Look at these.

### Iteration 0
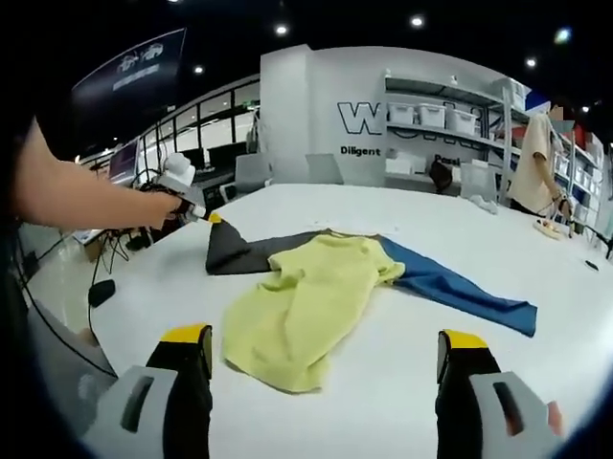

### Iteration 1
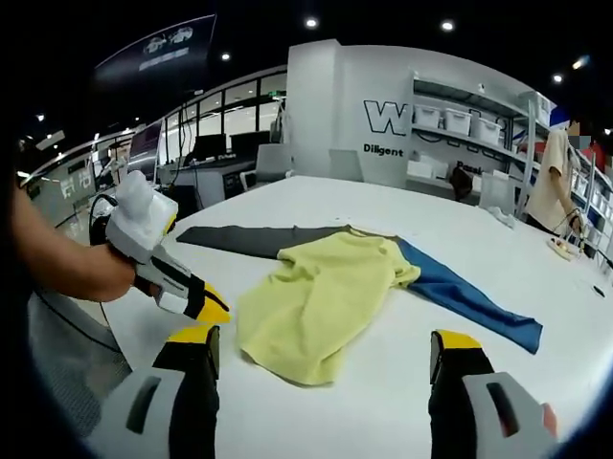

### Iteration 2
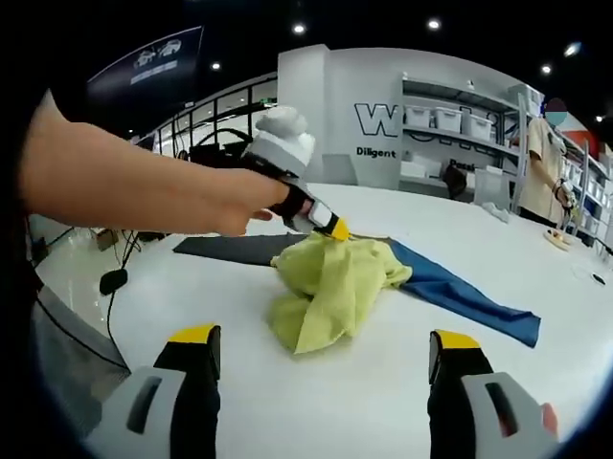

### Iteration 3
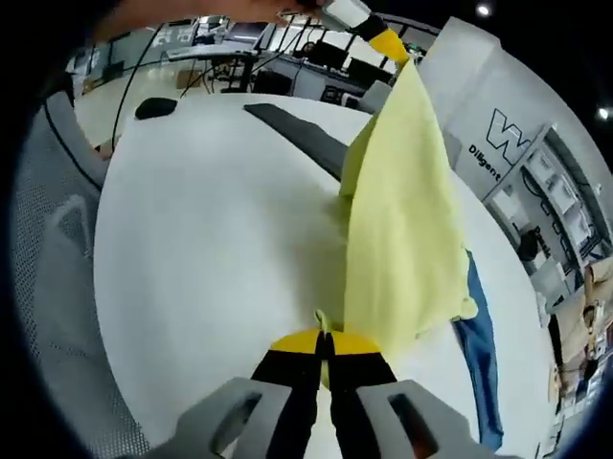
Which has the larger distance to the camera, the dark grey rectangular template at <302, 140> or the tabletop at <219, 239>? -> the dark grey rectangular template
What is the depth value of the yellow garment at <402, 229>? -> approx. 0.16 metres
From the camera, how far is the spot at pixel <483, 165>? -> approx. 1.69 metres
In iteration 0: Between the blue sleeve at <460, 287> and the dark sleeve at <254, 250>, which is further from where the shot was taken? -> the dark sleeve
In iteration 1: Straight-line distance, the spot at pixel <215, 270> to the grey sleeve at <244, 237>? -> approx. 0.13 metres
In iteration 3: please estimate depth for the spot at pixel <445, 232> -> approx. 0.17 metres
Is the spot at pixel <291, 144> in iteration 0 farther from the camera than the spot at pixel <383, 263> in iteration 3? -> yes
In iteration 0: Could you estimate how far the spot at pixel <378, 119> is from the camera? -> approx. 2.21 metres
